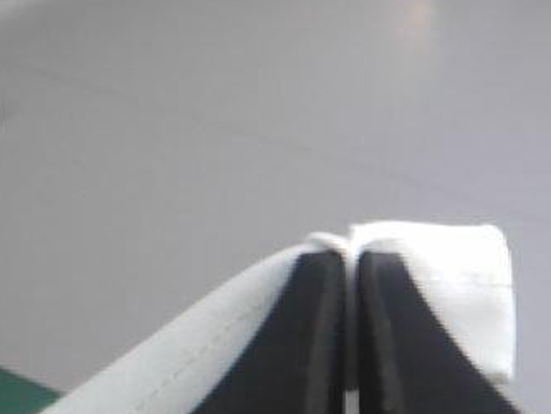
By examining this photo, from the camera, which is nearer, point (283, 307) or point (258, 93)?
point (283, 307)

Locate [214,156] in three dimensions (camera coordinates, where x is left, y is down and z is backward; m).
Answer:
(0.182, -0.151, -2.458)

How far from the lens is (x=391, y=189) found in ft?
7.853

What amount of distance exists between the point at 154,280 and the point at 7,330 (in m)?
0.335

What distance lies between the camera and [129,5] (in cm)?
329.3

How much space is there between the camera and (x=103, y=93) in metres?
2.713

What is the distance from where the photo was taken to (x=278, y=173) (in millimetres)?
2414

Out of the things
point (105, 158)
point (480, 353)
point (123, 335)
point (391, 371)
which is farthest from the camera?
point (105, 158)

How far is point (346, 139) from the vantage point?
8.529ft

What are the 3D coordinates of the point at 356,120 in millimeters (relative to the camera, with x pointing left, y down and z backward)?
(-269, -287, -2701)

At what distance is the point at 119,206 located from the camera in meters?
2.227

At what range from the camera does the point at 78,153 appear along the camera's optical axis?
241.6cm

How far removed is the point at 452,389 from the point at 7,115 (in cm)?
262.4

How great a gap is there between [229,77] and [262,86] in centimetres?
12.9

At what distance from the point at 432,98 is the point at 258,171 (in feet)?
2.677

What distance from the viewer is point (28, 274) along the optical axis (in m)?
1.981

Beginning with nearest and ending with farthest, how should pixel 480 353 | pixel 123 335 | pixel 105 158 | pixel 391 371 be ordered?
pixel 391 371, pixel 480 353, pixel 123 335, pixel 105 158

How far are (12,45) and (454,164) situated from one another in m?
1.603

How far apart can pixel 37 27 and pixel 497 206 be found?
1.812 meters

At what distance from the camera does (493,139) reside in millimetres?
2677

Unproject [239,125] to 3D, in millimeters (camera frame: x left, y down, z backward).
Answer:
(117, -261, -2619)

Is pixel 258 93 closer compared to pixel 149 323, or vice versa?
pixel 149 323
